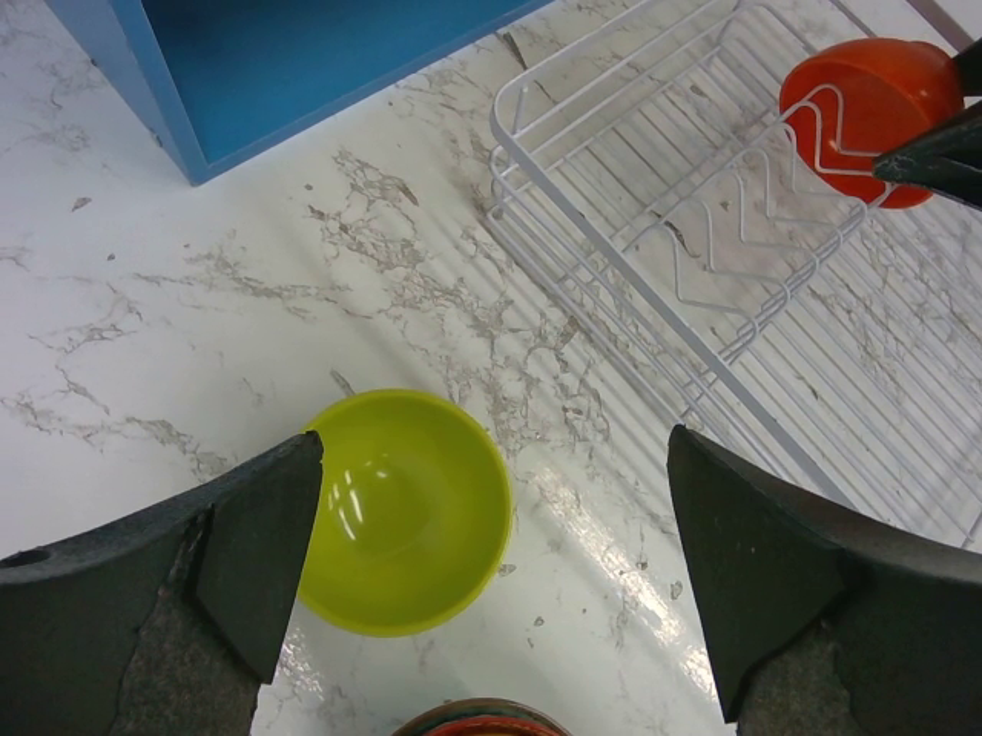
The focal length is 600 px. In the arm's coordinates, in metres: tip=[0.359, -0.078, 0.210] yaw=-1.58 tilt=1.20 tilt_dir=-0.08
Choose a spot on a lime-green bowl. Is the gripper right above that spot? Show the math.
Lime-green bowl: at (415, 512)
Where the gripper would land: (436, 510)
Gap right in the picture ≈ -0.011 m
Gap up in the picture ≈ -0.001 m
Picture right, in the arm's axes = (cos(yaw), sin(yaw)) = (cos(-1.58), sin(-1.58)) = (-0.009, -1.000)
Picture up, in the arm's axes = (-sin(yaw), cos(yaw)) = (1.000, -0.009)
Move = gap right * picture right + gap up * picture up = -0.011 * (-0.009, -1.000) + (-0.001) * (1.000, -0.009) = (-0.001, 0.011) m
New position = tip + move = (0.359, -0.078) + (-0.001, 0.011) = (0.358, -0.067) m
Distance to move = sqrt((-0.001)^2 + 0.011^2) = 0.011 m
Lined up (within 0.02 m)? 0.011 < 0.02, so yes
